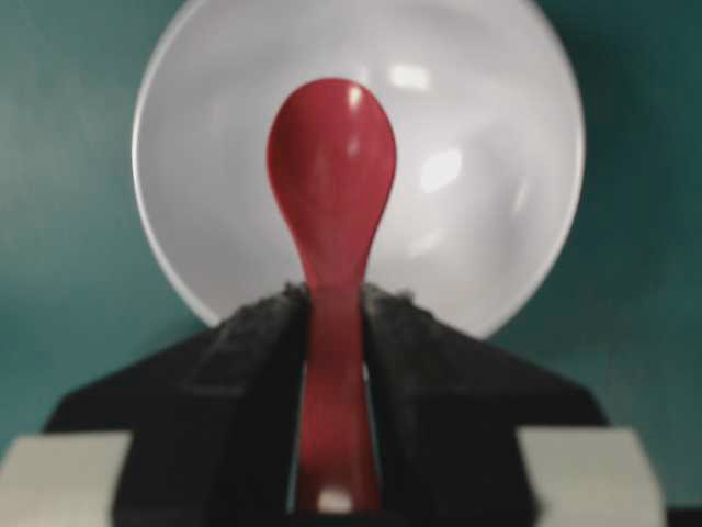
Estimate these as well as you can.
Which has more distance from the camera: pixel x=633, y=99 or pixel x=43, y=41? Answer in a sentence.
Between pixel x=43, y=41 and pixel x=633, y=99, the one lying at greater depth is pixel x=43, y=41.

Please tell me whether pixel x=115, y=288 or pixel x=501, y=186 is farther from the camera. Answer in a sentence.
From the camera's viewpoint, the farther of pixel x=115, y=288 and pixel x=501, y=186 is pixel x=115, y=288.

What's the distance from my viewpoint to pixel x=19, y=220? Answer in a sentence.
In this image, the depth of pixel x=19, y=220 is roughly 34.8 cm.

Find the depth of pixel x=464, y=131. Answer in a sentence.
From where the picture was taken, pixel x=464, y=131 is about 28.8 cm away.

